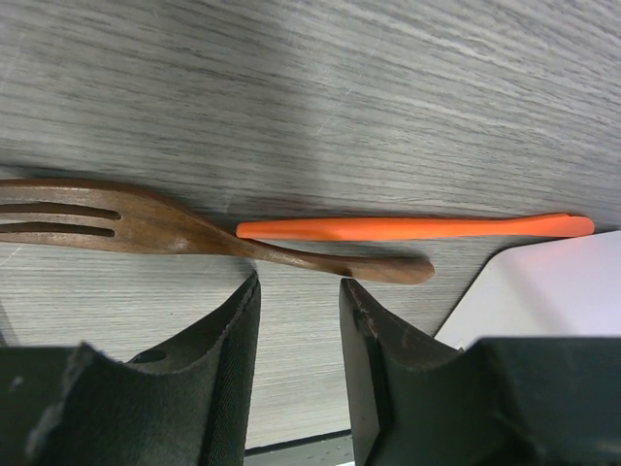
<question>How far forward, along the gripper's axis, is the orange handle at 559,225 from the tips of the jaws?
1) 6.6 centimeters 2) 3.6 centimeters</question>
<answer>2)</answer>
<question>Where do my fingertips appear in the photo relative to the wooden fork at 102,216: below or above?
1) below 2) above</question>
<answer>1)</answer>
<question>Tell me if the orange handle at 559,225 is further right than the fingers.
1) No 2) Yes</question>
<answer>2)</answer>
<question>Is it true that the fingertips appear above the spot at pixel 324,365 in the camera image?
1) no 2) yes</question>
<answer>2)</answer>
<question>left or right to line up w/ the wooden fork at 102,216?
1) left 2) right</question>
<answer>1)</answer>
